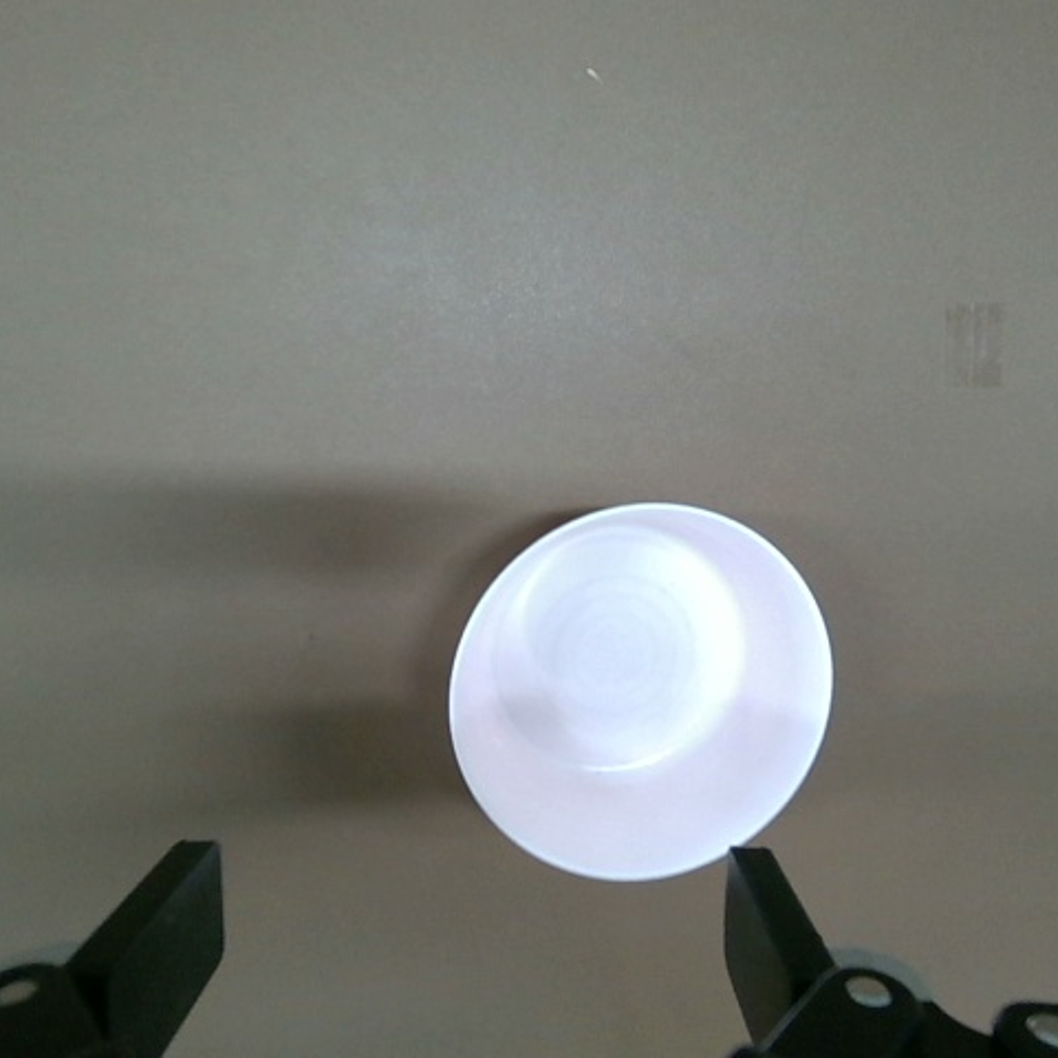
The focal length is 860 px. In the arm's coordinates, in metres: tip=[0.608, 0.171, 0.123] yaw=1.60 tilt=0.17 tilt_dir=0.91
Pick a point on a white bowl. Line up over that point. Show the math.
White bowl: pixel (644, 671)
Spot straight below the gripper: (455, 686)
Error right in the image ≈ 0.068 m
Error up in the image ≈ -0.012 m
Image right, in the arm's axes = (cos(yaw), sin(yaw)) = (cos(1.60), sin(1.60)) = (-0.029, 1.000)
Image up, in the arm's axes = (-sin(yaw), cos(yaw)) = (-1.000, -0.029)
Move = error right × image right + error up × image up = 0.068 × (-0.029, 1.000) + (-0.012) × (-1.000, -0.029) = (0.010, 0.068) m
New position = tip + move = (0.608, 0.171) + (0.010, 0.068) = (0.618, 0.239) m
Distance to move = √(0.010² + 0.068²) = 0.069 m
Lined up to begin with (within 0.02 m)? 0.069 ≥ 0.02, so no
